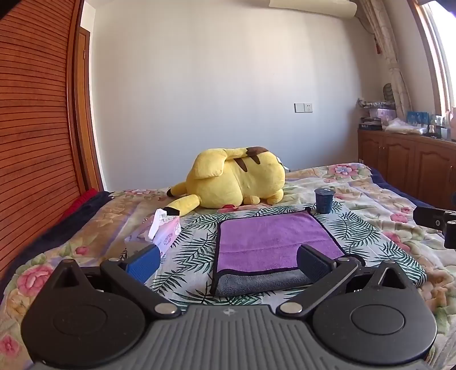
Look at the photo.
Q: If the arm picks up objects in order from the left of the image to the right, which does it grab first, the dark blue cup at pixel (323, 200) or the yellow plush toy at pixel (237, 179)?
(A) the dark blue cup
(B) the yellow plush toy
A: (B) the yellow plush toy
Q: In the camera view, does sliding the dark blue cup at pixel (323, 200) away from the yellow plush toy at pixel (237, 179) mean moving it right or left?
(A) left
(B) right
A: (B) right
